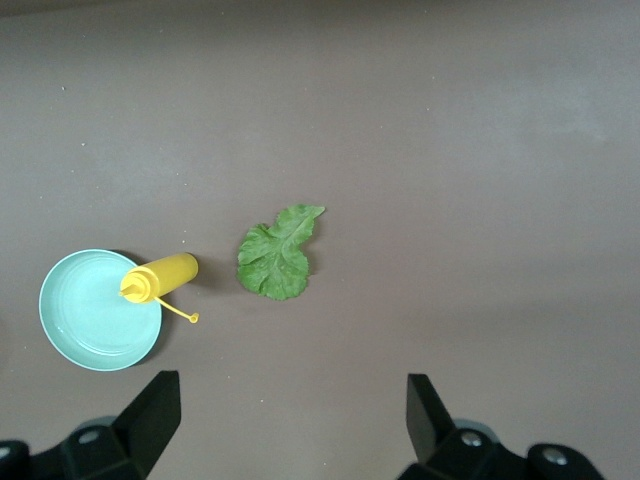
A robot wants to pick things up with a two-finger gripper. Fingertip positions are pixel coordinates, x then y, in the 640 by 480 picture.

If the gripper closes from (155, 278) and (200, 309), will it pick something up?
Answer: No

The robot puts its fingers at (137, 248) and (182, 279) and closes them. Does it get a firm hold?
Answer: No

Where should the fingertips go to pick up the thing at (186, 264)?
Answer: [[135, 259], [157, 306]]

